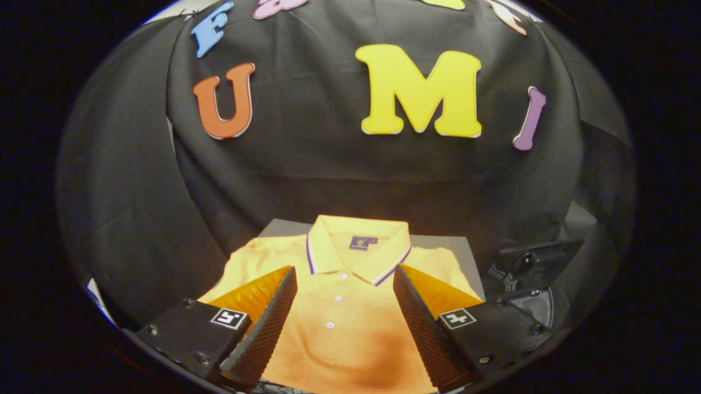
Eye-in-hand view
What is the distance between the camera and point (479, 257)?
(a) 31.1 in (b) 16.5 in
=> a
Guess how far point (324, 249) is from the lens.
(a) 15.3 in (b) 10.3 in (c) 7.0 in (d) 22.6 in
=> b
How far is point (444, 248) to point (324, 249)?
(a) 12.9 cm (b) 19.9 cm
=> b
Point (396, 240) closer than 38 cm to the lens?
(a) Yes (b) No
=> a
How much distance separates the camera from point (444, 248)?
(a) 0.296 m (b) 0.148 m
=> a
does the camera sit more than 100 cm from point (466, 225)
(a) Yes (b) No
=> b
